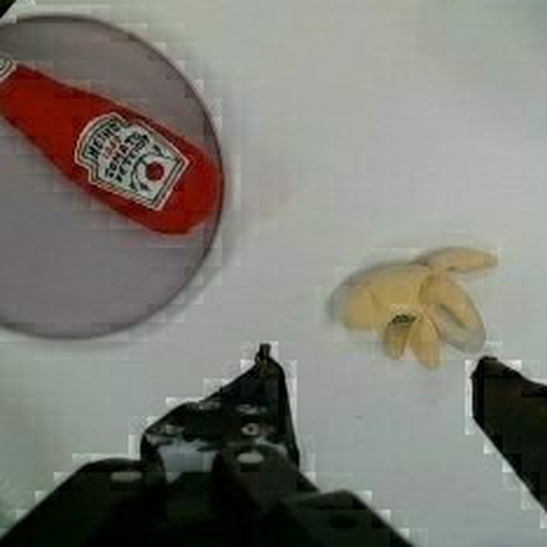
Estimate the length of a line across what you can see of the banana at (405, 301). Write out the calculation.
Actual size ≈ 9.6 cm
Opposite edges: (354, 294), (478, 313)
Size in the image = √((478 - 354)² + (313 - 294)²) = 125 px
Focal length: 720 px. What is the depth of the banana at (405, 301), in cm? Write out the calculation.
Depth = focal length × actual size / size in the image = 720 × 9.6 / 125 = 55.3 cm
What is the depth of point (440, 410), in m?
0.568
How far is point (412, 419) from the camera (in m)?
0.567
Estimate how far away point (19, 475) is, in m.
0.560
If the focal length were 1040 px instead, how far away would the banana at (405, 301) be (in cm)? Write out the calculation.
Depth = focal length × actual size / size in the image = 1040 × 9.6 / 125 = 79.9 cm
